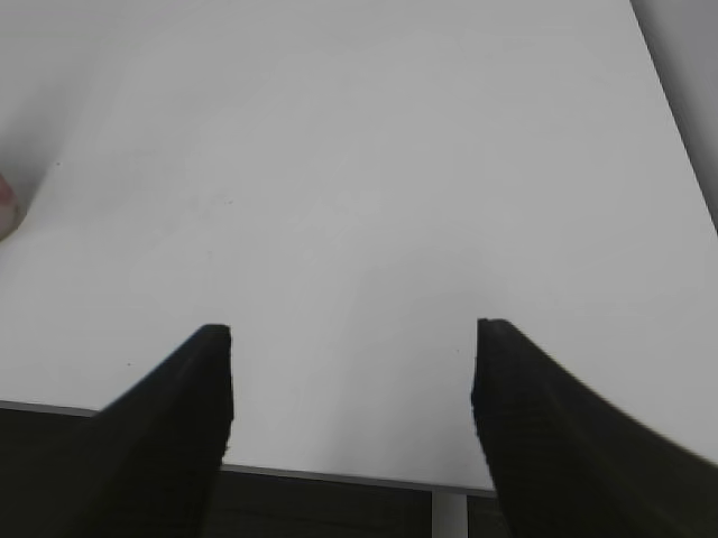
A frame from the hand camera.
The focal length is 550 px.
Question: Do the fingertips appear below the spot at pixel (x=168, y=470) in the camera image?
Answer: No.

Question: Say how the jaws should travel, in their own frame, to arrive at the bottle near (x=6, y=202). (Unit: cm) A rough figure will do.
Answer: It's 26 centimeters to the left, 7 centimeters down and 31 centimeters forward.

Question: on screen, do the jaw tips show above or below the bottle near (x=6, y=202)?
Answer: The jaw tips appear below the bottle near (x=6, y=202) in the frame.

